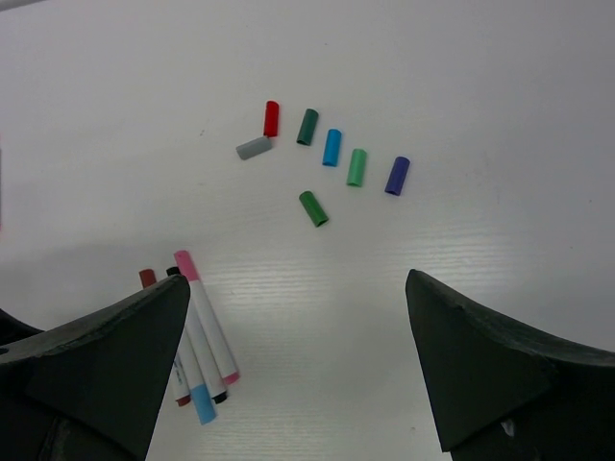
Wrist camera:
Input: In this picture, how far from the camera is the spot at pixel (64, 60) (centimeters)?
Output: 40.7 cm
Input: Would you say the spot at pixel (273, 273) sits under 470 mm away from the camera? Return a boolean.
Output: true
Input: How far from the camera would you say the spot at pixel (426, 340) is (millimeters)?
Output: 123 mm
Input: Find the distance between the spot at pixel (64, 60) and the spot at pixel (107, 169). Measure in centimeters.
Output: 14.4 cm
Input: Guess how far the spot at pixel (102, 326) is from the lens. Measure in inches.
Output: 3.6 in
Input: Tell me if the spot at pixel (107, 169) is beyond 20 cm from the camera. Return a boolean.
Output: true
